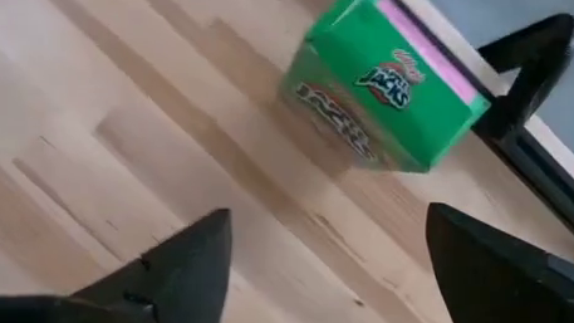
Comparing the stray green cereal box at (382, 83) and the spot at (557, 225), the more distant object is the spot at (557, 225).
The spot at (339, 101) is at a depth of 18 centimetres.
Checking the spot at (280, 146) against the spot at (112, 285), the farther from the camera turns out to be the spot at (280, 146).
